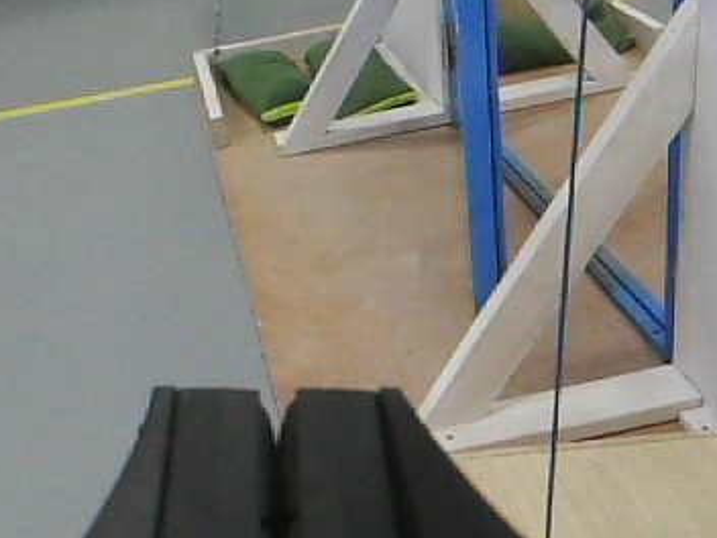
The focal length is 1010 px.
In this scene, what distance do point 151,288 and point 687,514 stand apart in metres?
1.212

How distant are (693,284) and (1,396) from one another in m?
1.094

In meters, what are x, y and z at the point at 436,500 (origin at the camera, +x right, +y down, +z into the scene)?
(0.007, 0.021, 0.095)

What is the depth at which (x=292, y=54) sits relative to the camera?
9.306 feet

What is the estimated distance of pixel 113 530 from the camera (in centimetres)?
9.2

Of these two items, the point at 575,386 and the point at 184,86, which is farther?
the point at 184,86

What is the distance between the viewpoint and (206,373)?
1.661 meters

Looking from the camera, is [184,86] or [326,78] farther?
[184,86]

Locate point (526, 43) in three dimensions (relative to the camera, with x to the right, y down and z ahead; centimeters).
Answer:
(42.3, -56.9, 254.4)

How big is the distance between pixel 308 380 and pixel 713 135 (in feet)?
2.315

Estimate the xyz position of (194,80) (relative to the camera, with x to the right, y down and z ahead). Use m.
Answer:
(-0.480, -0.552, 2.886)

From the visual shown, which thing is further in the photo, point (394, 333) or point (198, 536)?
point (394, 333)

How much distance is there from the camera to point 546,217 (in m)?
1.295

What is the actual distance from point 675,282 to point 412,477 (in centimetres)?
137.7

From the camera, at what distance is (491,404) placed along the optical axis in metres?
1.405

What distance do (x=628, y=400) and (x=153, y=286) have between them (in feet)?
3.008

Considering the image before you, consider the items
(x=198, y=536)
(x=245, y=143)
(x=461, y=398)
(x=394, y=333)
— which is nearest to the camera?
(x=198, y=536)

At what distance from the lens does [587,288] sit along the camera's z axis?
1.720m

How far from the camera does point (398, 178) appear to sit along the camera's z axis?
2154 millimetres

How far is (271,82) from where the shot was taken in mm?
2489

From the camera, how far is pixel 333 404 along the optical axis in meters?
0.111

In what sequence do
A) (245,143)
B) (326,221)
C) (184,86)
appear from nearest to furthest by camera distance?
(326,221)
(245,143)
(184,86)

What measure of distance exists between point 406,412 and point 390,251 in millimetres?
1787
